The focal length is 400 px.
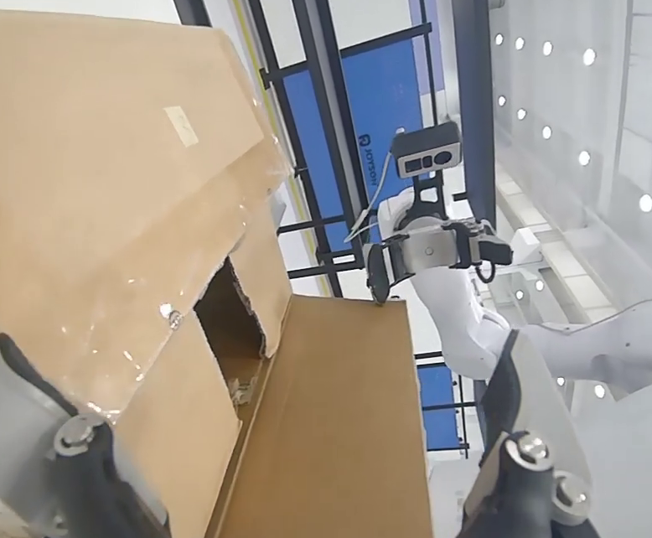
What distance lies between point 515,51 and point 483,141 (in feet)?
19.26

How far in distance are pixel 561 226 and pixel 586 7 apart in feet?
8.44

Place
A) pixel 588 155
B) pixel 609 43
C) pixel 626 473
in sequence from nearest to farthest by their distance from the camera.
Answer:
pixel 626 473 → pixel 609 43 → pixel 588 155

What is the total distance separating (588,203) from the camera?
5338 mm

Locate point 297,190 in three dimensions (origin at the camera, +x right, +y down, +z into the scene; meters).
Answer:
(-0.230, -0.632, 3.361)

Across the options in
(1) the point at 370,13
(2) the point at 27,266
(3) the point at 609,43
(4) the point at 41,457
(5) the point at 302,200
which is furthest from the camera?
(3) the point at 609,43

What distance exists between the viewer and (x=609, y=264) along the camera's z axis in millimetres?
5053

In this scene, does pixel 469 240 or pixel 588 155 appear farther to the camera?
pixel 588 155

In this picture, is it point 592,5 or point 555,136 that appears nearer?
point 592,5

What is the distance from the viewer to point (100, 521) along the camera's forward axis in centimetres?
6.0

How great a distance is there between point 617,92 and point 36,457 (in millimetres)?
5824

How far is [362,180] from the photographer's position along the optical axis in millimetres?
1367

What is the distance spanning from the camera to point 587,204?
5.37 meters

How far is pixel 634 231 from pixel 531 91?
93.74 inches

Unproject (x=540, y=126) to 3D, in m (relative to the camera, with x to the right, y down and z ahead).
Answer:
(2.953, -1.954, 5.773)

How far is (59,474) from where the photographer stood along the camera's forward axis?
0.07 m

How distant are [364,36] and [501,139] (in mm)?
4072

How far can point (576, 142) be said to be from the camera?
17.435 feet

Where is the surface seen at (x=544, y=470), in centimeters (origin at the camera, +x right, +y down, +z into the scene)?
(4.1, 3.7, 7.0)

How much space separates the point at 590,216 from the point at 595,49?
193.6cm

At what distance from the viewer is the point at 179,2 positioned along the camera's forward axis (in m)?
1.08

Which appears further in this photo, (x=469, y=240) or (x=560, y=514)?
(x=469, y=240)

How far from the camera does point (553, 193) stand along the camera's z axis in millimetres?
5766
